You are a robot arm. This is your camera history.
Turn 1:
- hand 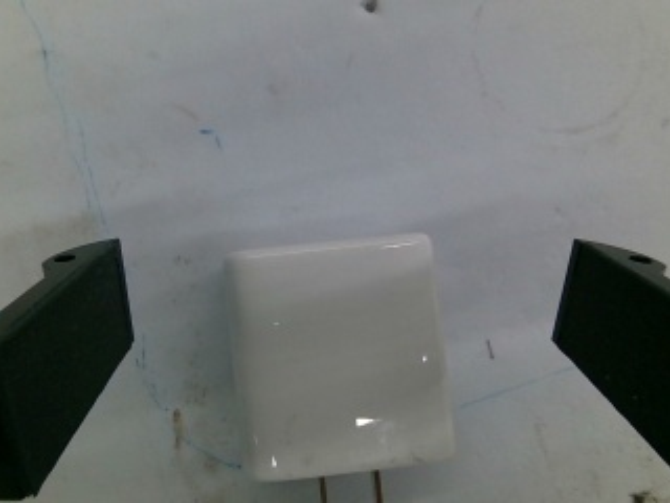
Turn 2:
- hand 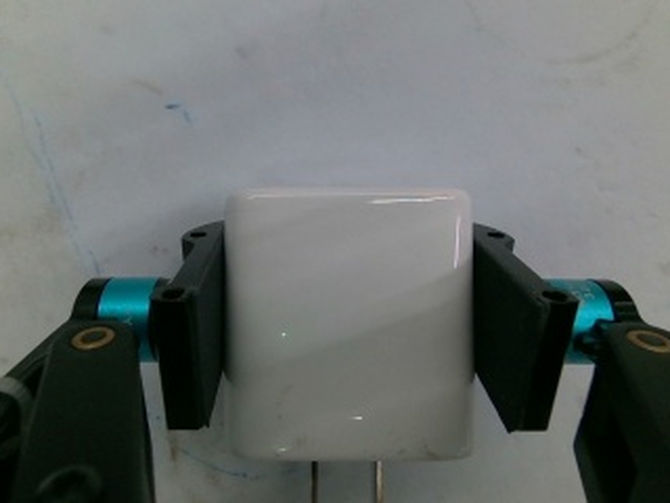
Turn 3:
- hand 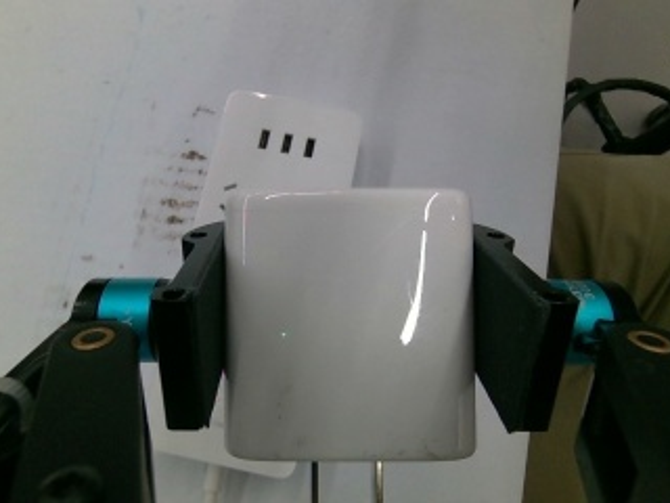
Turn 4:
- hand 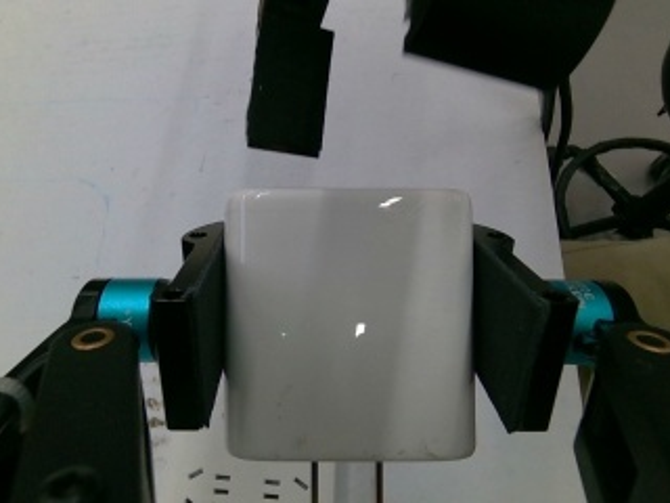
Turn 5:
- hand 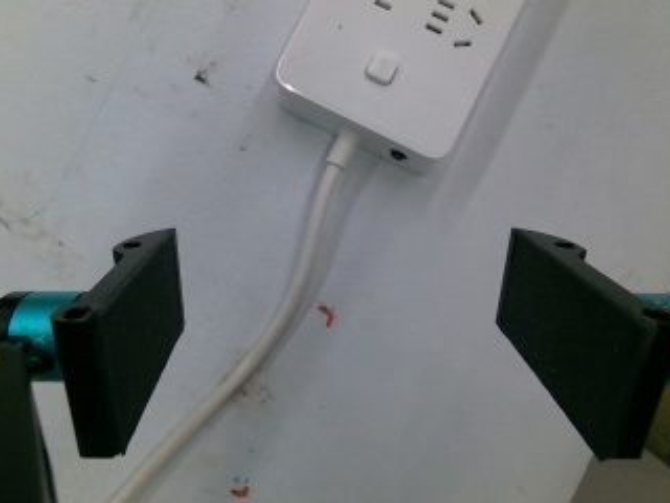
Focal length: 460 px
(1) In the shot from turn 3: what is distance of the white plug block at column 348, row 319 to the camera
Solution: Somewhere near 0.085 m.
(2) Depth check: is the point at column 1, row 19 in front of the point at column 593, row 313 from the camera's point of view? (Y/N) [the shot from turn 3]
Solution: N
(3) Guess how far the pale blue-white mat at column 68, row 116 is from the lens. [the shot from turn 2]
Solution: 0.107 m, roughly.
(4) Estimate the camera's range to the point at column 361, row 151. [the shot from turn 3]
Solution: Around 0.306 m.
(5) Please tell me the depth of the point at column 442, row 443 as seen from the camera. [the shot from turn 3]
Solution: Close to 0.088 m.
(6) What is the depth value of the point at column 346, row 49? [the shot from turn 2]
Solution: 0.112 m from the camera.
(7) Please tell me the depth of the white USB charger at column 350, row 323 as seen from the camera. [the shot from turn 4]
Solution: About 0.085 m.
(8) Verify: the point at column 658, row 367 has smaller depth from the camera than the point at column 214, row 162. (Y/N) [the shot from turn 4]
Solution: Y
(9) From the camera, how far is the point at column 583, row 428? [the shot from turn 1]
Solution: It's roughly 0.125 m from the lens.
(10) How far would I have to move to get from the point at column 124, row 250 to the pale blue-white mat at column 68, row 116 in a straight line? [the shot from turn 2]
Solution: Estimated: 0.036 m.
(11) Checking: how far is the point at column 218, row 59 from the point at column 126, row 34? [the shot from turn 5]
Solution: It's about 0.051 m.
